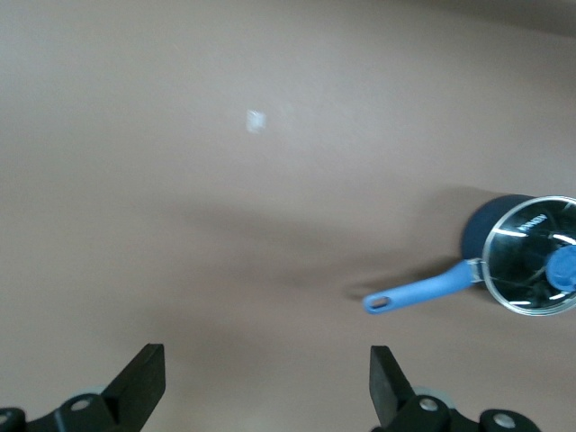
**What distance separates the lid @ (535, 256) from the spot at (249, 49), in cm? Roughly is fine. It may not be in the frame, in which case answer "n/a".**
About 50 centimetres, straight-line.

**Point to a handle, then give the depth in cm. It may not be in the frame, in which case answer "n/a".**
(423, 292), 47 centimetres

